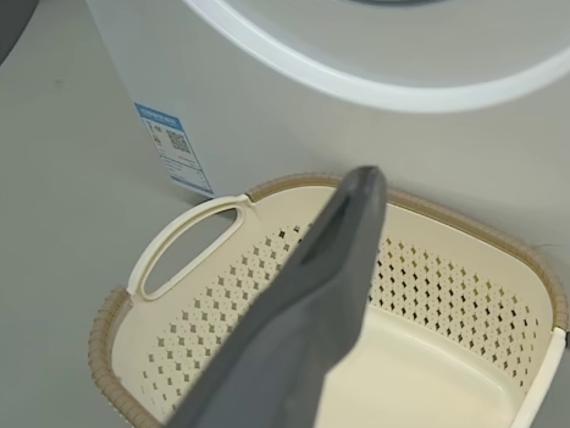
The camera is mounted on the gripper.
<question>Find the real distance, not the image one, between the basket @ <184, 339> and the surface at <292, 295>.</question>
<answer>Roughly 42.7 centimetres</answer>
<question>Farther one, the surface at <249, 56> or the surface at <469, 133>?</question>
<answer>The surface at <249, 56></answer>
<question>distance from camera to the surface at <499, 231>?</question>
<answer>Roughly 41.5 centimetres</answer>
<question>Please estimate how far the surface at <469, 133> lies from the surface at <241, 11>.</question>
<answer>Roughly 20.6 centimetres</answer>
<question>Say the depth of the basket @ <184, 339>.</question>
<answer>Roughly 49.2 centimetres</answer>
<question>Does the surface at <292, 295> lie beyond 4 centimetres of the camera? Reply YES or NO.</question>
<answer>YES</answer>
